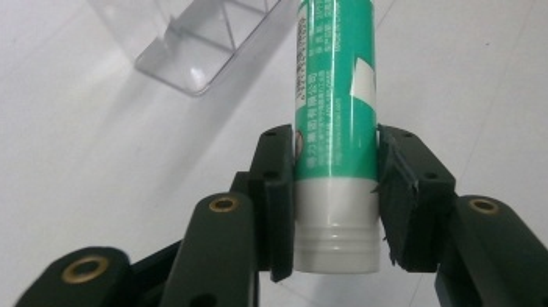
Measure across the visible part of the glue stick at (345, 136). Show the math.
Real size ~ 2.1 cm
Edge pixels: (297, 136), (375, 136)
Apparent size = 375 - 297 = 78 px
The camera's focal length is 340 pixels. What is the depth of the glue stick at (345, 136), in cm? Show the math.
Distance = focal length * real size / apparent size = 340 * 2.1 / 78 = 9.2 cm
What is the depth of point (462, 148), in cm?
20.0
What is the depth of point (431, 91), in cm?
21.7
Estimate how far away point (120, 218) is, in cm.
18.4
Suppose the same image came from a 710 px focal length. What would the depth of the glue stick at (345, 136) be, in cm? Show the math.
Distance = focal length * real size / apparent size = 710 * 2.1 / 78 = 19.1 cm
